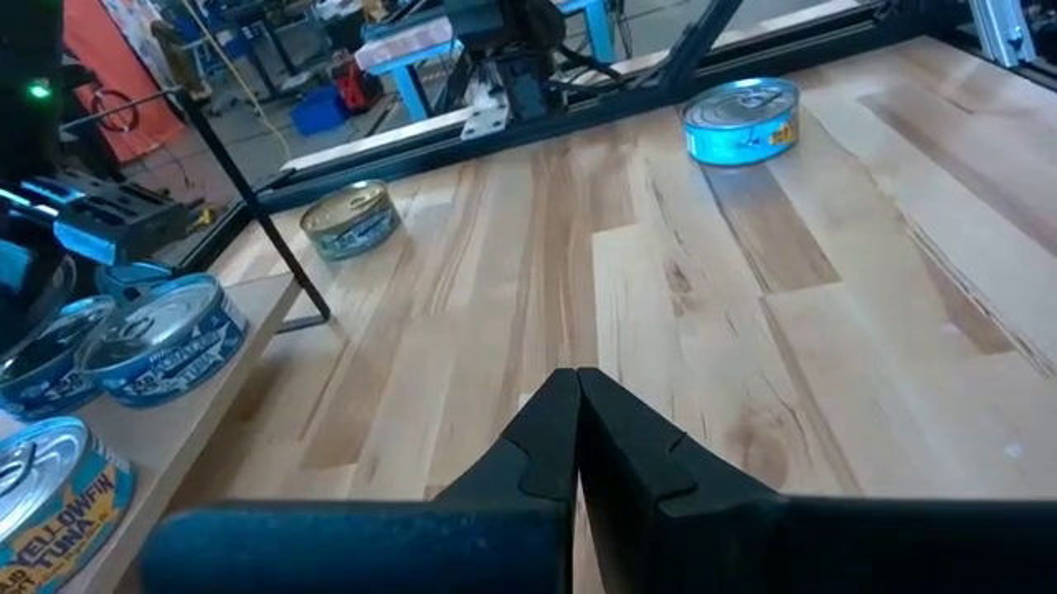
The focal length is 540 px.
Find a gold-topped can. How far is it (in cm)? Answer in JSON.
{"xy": [350, 221], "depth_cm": 46.9}
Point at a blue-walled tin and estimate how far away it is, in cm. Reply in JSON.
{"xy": [167, 344], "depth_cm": 29.0}
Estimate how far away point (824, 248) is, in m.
0.304
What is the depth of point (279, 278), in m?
0.386
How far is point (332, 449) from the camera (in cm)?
29.8
